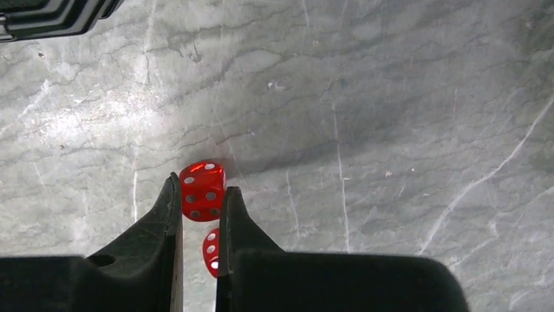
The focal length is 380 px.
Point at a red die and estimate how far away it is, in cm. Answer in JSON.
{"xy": [200, 191], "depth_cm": 13.2}
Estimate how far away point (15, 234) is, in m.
0.182
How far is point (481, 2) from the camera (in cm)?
12.7
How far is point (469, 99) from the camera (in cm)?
14.5
